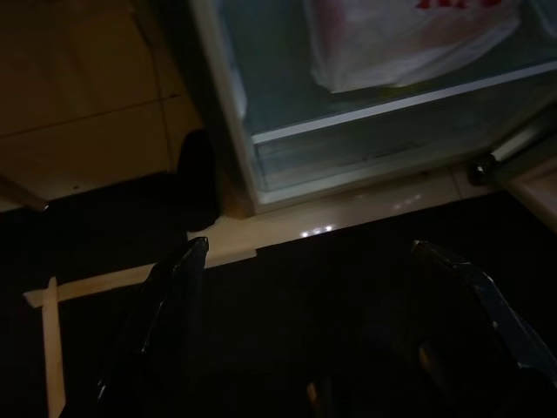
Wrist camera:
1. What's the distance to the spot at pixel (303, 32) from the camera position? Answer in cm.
46.4 cm
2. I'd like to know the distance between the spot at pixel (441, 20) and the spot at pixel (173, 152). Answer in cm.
53.2 cm
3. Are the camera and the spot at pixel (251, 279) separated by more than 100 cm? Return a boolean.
false
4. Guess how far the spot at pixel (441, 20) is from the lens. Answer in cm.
39.2 cm
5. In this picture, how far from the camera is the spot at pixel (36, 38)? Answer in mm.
830 mm
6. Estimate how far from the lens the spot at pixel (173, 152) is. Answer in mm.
727 mm
